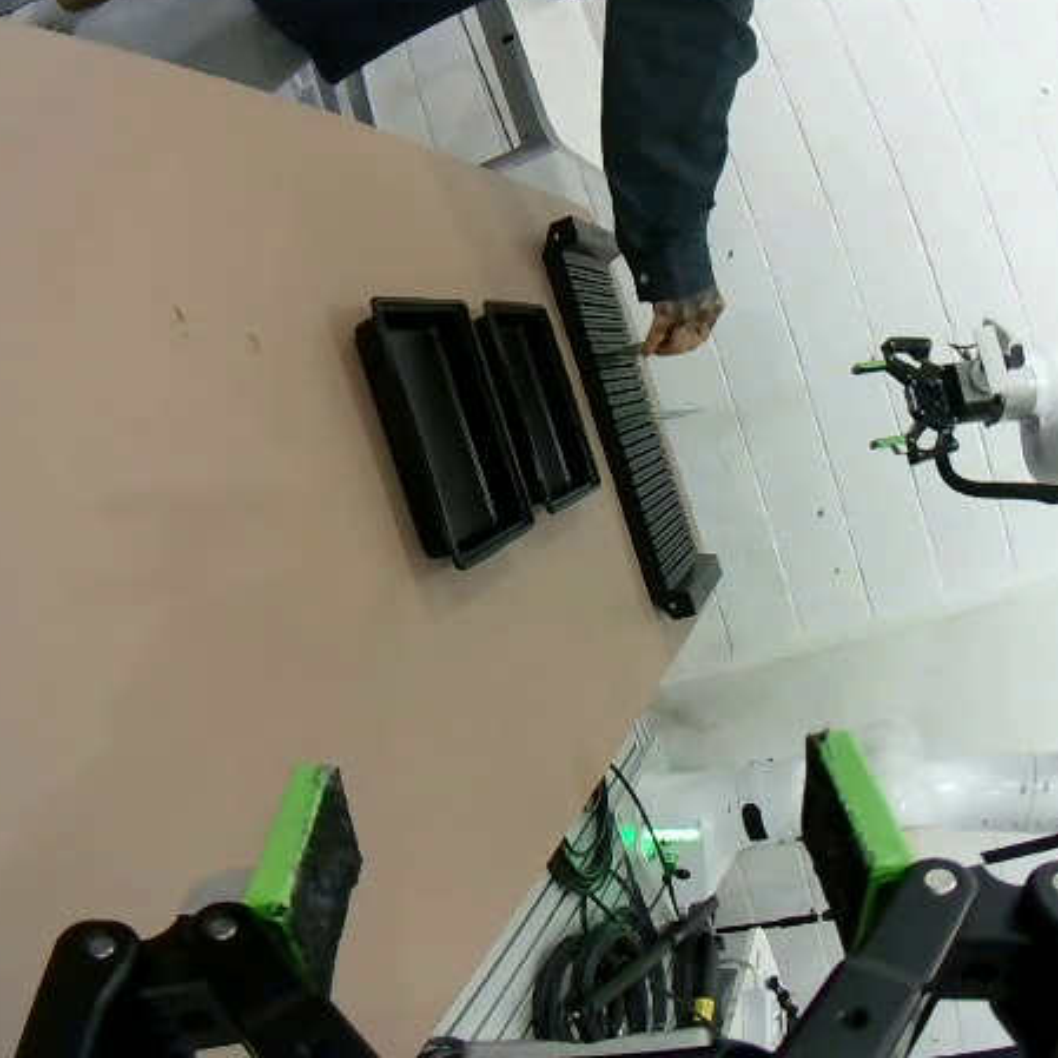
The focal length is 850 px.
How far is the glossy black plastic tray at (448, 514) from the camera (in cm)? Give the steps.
Physical size ≈ 18.8 cm
Edges: (403, 301), (485, 557)
Size in the image = sqrt((485 - 403)^2 + (557 - 301)^2) = 269 px
Depth = focal length * physical size / size in the image = 850 * 18.8 / 269 = 59.4 cm
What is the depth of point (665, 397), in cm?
217.2
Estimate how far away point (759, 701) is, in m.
2.186
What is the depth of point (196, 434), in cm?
39.4
